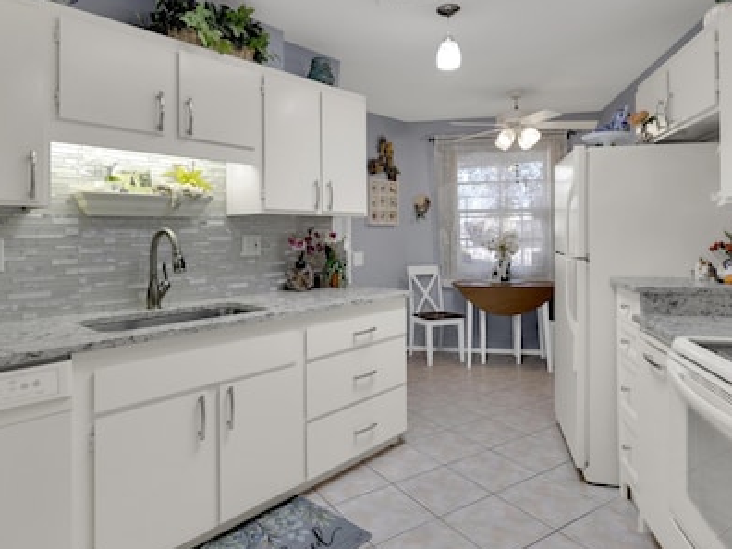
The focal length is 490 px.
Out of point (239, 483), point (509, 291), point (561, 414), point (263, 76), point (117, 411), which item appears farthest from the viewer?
point (509, 291)

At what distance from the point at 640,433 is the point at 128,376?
189 centimetres

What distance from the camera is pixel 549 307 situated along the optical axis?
460cm

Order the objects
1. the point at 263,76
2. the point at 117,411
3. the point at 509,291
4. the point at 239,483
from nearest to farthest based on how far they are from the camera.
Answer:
the point at 117,411, the point at 239,483, the point at 263,76, the point at 509,291

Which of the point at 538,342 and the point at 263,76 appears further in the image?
the point at 538,342

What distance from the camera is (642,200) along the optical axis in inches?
89.1

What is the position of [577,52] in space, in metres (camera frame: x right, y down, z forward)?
(1.40, -1.47, 3.09)

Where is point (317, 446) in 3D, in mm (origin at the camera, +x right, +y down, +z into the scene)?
(-226, 793, 2343)

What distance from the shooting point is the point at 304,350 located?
227 cm

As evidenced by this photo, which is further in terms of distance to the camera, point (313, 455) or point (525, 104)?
point (525, 104)

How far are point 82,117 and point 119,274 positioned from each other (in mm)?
697

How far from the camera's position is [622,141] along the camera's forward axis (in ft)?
8.39

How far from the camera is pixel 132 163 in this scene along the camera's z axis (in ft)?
7.21

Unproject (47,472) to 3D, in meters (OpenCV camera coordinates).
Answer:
(-0.93, 0.57, 1.49)

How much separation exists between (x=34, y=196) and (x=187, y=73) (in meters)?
0.82

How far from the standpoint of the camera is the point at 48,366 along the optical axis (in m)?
1.47

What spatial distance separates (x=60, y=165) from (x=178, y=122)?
498 mm

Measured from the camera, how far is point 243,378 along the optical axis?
200cm

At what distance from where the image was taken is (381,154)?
187 inches

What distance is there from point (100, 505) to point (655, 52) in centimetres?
382

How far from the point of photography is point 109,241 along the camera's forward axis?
2150 mm

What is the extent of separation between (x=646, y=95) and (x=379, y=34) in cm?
156

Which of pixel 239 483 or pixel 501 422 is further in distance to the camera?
pixel 501 422
